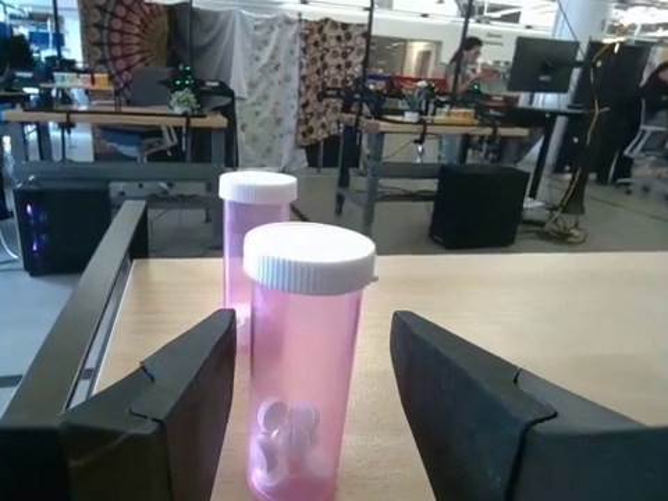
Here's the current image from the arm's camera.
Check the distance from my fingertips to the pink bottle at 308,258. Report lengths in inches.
1.1 inches

